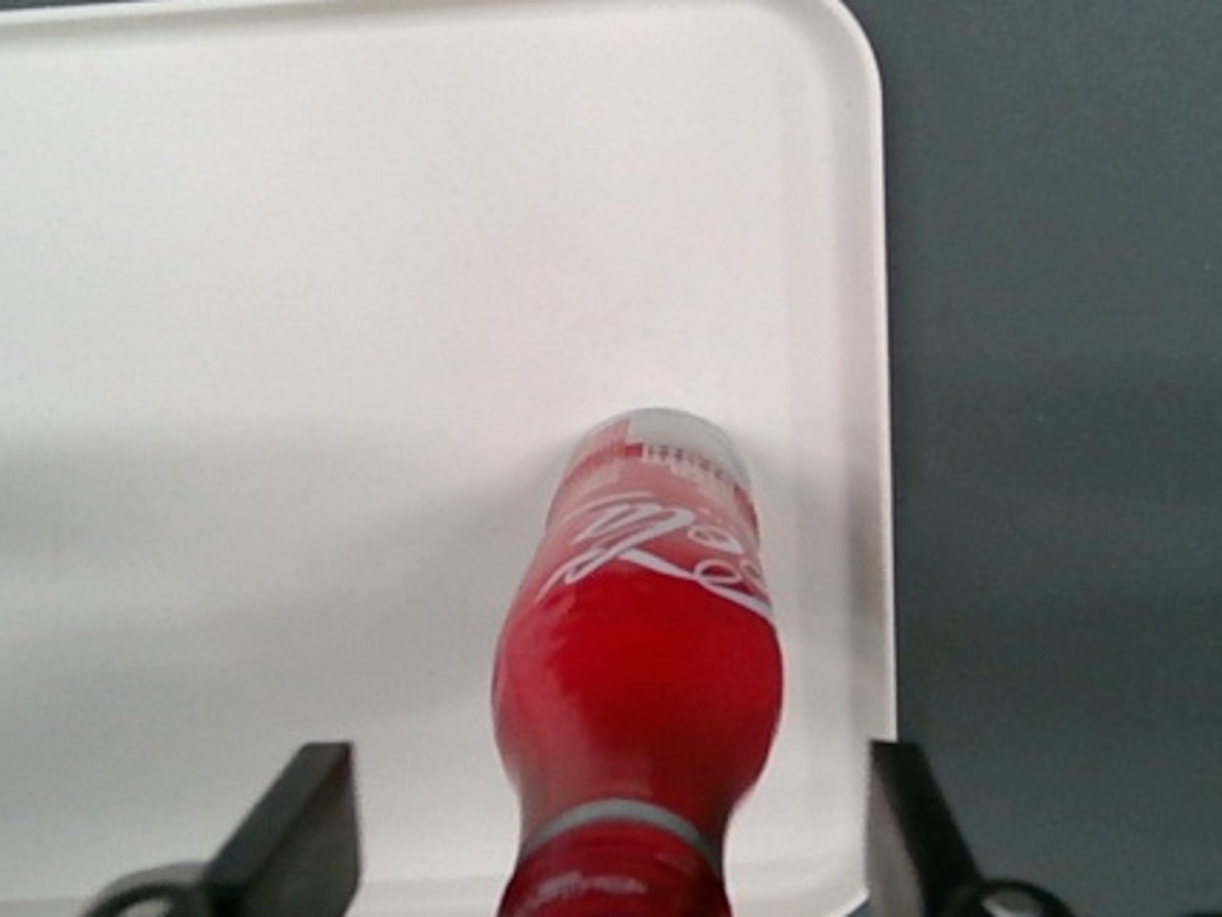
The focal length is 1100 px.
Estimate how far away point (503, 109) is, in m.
0.277
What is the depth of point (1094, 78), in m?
0.279
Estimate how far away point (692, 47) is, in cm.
27.5
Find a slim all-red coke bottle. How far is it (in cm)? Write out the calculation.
Pixel: (629, 689)
Opposite edges: (500, 748), (768, 751)
Size in the image = sqrt((768 - 500)**2 + (751 - 748)**2) = 268 px
True size ~ 4.2 cm
Distance = focal length * true size / size in the image = 1100 * 4.2 / 268 = 17.2 cm
